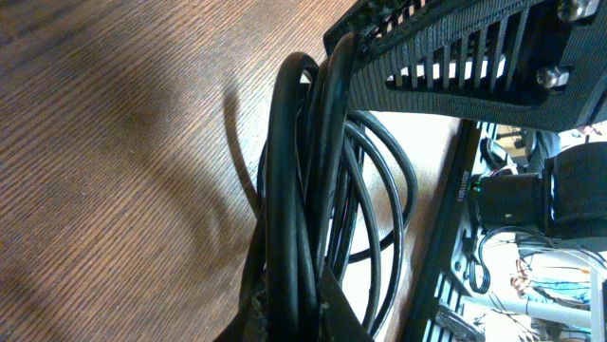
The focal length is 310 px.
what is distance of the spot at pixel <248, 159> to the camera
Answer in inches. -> Approximately 7.6 inches.
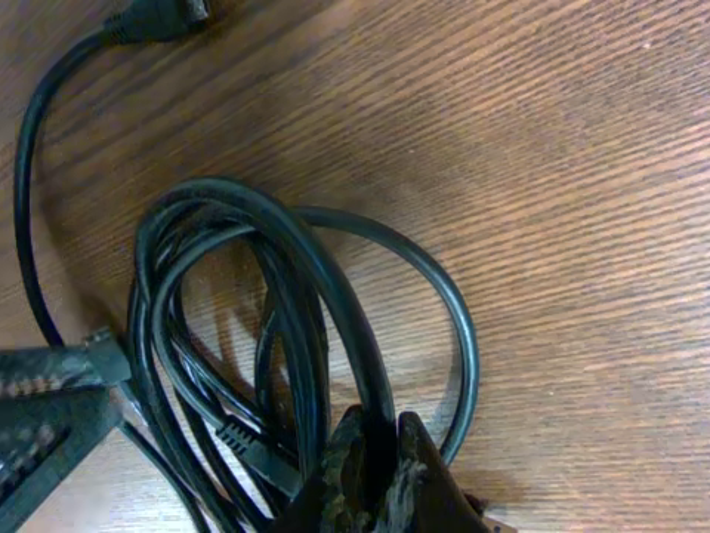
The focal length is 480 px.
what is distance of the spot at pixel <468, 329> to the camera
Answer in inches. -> Approximately 5.6 inches.
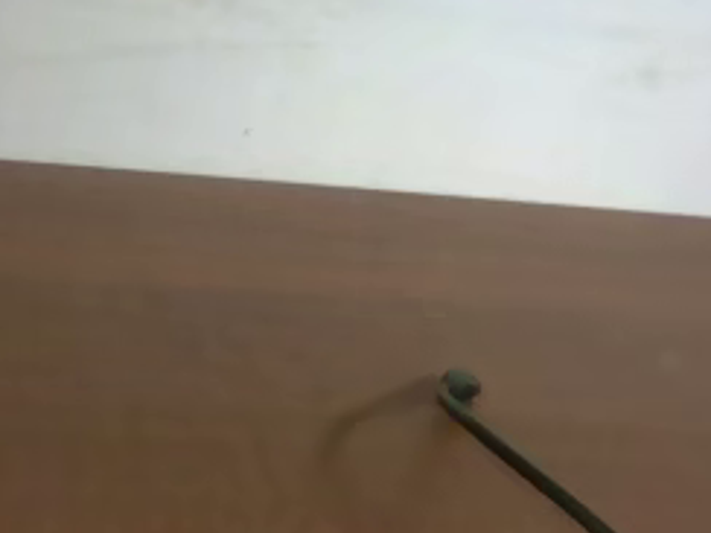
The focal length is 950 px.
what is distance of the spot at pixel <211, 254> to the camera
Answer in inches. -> Approximately 21.0 inches.
